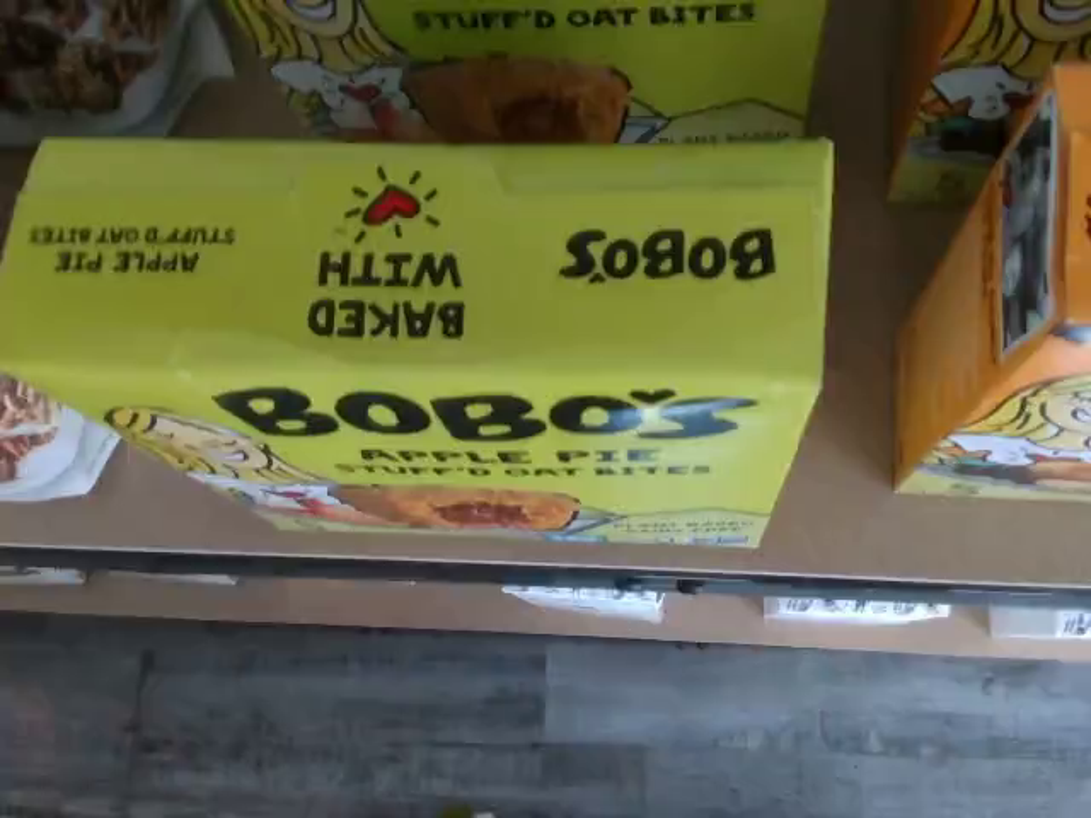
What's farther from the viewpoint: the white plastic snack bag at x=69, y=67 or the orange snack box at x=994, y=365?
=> The white plastic snack bag
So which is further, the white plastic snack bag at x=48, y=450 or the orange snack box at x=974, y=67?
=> The white plastic snack bag
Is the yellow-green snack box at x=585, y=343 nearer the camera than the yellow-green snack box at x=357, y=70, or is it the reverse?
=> The yellow-green snack box at x=585, y=343
